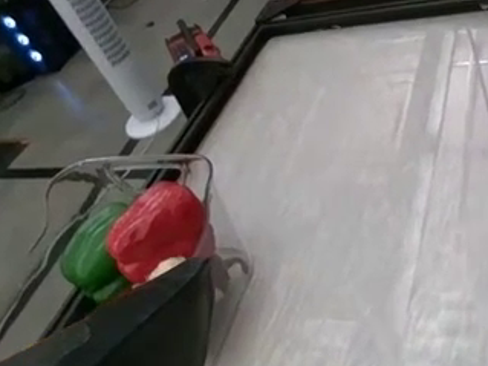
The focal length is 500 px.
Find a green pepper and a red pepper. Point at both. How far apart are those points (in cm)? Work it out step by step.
Green pepper: pixel (87, 267), depth ≈ 39.8 cm
Red pepper: pixel (156, 233), depth ≈ 36.6 cm
Gap in the image plane ≈ 7.2 cm
Depth gap = 39.8 − 36.6 = 3.2 cm
Straight-line distance = √(gap in the image plane² + depth gap²) = √(7.2² + 3.2²) = 7.9 cm
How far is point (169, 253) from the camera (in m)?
0.368
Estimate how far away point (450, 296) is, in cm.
35.6
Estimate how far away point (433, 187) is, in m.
0.432
